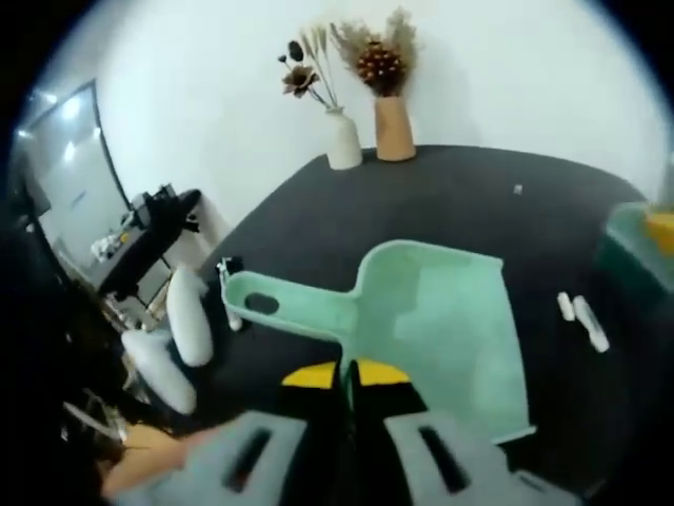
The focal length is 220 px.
Operator: What's the distance to the spot at x=203, y=240 from the camera position? [cm] Just the number.
Robot: 108.5
Operator: How far does the spot at x=431, y=251 sit from the spot at x=302, y=88? [cm] Just the number.
Robot: 35.1
Operator: Which is nearer in depth, the spot at x=431, y=251 or the spot at x=210, y=316?
Robot: spot at x=431, y=251
Operator: How far would I have to move to get from the spot at x=203, y=240 to the spot at x=210, y=316 in a straight line? [cm] Just the number.
Robot: 113.3
Operator: I'm wondering how far the spot at x=349, y=254 is from the spot at x=252, y=316. [cm] Just the number.
Robot: 13.1
Operator: Which is the more faraway one, the spot at x=349, y=254 or the spot at x=224, y=377?
Robot: spot at x=349, y=254
Operator: Guess how far the spot at x=252, y=316 is from the lens. [cm] Just the number.
Robot: 11.7
Operator: Estimate depth: the spot at x=302, y=88. [cm] Just the number.
Robot: 29.7
